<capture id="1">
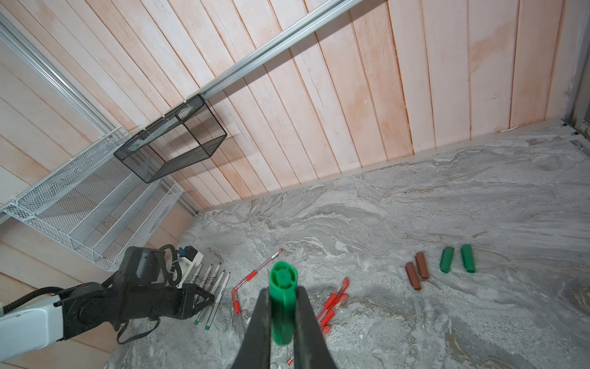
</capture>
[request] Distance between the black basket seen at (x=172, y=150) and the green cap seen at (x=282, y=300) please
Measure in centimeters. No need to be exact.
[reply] 83
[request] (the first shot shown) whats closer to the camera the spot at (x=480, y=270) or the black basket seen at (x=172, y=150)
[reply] spot at (x=480, y=270)
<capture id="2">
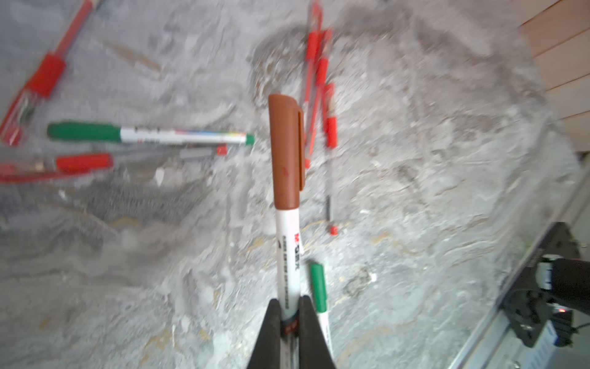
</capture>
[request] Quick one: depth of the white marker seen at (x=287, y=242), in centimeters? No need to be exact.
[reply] 9
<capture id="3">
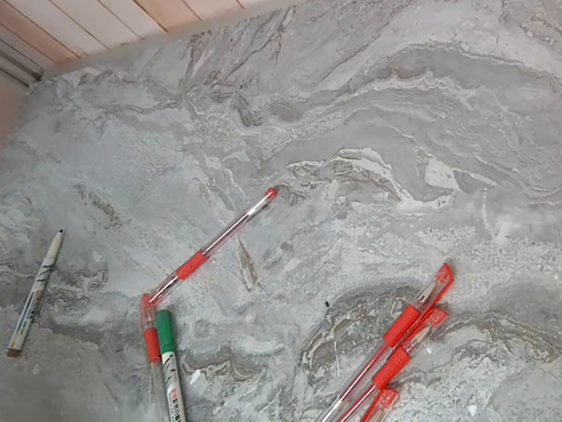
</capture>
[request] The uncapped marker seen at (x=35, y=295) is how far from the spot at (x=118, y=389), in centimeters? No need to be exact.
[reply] 18
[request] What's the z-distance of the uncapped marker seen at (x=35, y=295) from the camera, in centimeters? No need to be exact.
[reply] 63
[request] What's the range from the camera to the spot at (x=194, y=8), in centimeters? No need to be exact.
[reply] 70
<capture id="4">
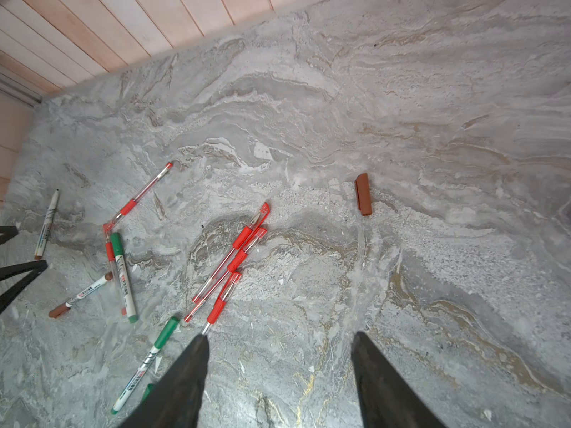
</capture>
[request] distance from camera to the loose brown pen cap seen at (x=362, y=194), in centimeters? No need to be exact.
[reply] 26
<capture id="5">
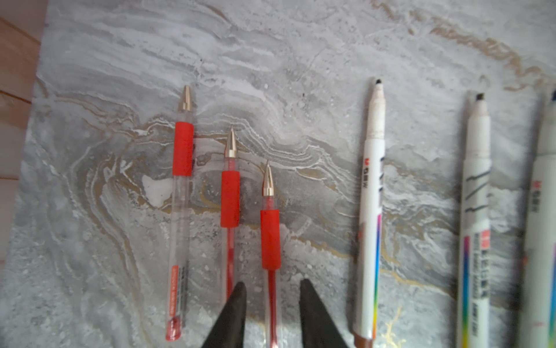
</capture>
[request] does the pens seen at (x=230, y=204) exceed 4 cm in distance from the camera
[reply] Yep.
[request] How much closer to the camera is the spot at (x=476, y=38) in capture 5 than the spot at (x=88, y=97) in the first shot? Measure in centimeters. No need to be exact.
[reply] 60
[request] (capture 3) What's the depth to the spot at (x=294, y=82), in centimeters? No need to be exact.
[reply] 52
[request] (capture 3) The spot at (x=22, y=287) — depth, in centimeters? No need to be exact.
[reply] 66
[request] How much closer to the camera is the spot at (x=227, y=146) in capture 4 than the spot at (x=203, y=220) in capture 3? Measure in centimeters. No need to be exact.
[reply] 17
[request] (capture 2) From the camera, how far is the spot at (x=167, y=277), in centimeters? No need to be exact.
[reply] 16
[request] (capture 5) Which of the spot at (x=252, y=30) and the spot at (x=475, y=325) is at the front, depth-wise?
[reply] spot at (x=475, y=325)
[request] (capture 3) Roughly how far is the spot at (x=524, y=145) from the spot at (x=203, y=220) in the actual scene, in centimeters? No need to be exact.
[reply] 31
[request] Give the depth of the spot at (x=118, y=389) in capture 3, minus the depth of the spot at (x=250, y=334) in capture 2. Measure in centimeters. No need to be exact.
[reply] 32
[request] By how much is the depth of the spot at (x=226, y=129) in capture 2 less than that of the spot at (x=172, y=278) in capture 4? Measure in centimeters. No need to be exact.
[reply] 14
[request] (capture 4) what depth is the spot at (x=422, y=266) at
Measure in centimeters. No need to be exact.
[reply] 23
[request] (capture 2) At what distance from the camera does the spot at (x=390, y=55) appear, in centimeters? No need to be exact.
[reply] 26
